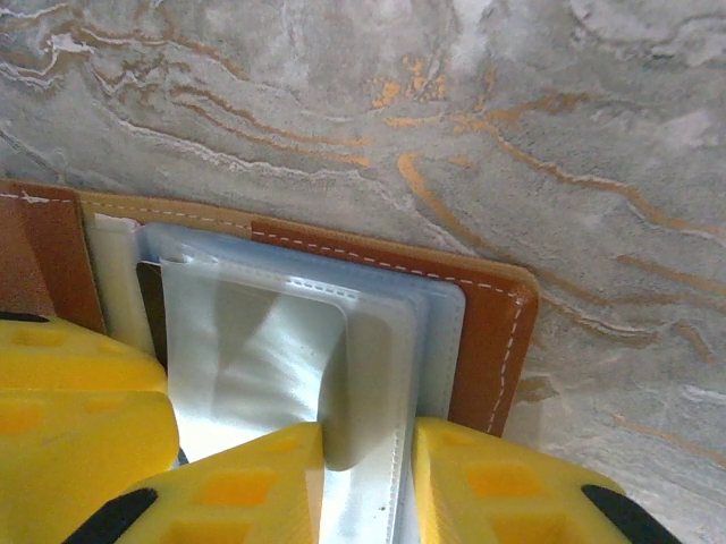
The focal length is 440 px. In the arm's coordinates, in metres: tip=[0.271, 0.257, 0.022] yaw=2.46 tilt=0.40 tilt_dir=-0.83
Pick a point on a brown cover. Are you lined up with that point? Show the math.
Brown cover: at (47, 278)
Where the gripper would land: (369, 440)
Error right in the image ≈ -0.088 m
Error up in the image ≈ 0.026 m
Image right, in the arm's axes = (cos(yaw), sin(yaw)) = (cos(2.46), sin(2.46)) = (-0.777, 0.630)
Image up, in the arm's axes = (-sin(yaw), cos(yaw)) = (-0.630, -0.777)
Move = error right · image right + error up · image up = -0.088 · (-0.777, 0.630) + 0.026 · (-0.630, -0.777) = (0.052, -0.076) m
Goal = tip + move = (0.271, 0.257) + (0.052, -0.076) = (0.323, 0.181) m
Length of the move = √(0.052² + (-0.076)²) = 0.092 m
Lined up (within 0.02 m)? 0.092 ≥ 0.02, so no
